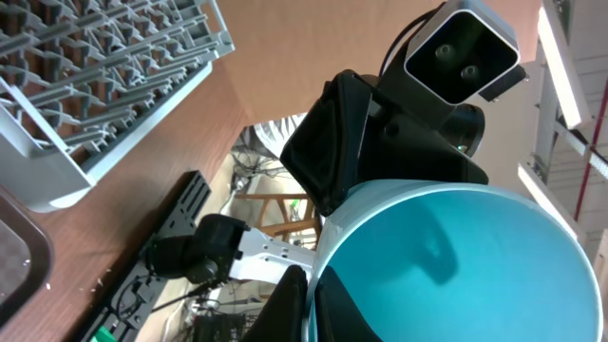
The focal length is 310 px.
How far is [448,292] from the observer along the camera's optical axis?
0.120 m

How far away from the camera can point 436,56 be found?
0.164m

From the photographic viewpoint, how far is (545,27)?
106.20 inches

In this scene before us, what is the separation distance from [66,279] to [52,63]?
267mm

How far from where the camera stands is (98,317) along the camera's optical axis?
0.384m

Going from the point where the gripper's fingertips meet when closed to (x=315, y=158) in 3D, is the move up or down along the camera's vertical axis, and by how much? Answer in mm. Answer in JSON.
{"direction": "up", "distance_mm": 41}

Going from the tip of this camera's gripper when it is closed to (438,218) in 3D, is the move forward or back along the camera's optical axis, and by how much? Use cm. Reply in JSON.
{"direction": "forward", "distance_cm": 2.2}

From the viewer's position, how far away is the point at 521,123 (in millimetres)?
3152

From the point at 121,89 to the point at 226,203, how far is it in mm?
2088

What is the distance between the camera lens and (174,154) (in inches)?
23.55

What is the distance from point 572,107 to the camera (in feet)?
7.875

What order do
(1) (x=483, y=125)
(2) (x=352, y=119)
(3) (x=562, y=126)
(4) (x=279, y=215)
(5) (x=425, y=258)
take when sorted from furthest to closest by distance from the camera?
(3) (x=562, y=126)
(4) (x=279, y=215)
(1) (x=483, y=125)
(2) (x=352, y=119)
(5) (x=425, y=258)

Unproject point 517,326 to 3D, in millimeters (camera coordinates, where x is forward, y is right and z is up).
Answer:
(97, 67, -49)

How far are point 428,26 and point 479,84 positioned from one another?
1.63 inches

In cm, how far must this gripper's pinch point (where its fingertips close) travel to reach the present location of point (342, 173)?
5.0

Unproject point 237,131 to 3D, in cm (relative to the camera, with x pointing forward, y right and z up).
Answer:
(87.4, -19.6, 11.4)

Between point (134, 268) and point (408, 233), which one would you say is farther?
point (134, 268)

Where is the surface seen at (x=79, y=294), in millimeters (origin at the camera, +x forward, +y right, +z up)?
(383, -285, -154)

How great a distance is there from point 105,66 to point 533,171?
3.979 meters

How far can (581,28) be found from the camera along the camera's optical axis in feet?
8.924

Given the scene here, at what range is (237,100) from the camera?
0.897 meters

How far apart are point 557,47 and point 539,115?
0.743 metres

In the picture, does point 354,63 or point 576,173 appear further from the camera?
point 576,173

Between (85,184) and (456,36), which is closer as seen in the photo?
(456,36)

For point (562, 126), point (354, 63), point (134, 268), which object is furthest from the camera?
point (562, 126)

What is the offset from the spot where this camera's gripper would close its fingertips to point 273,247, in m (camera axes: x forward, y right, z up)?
(0.365, -0.049, -0.079)

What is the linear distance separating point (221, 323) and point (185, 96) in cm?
162.6
